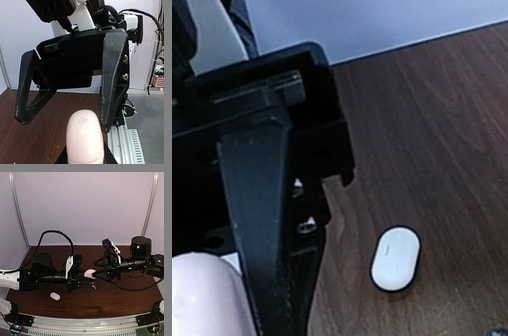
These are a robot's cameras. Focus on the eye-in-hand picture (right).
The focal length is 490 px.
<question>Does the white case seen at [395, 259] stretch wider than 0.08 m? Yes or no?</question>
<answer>no</answer>
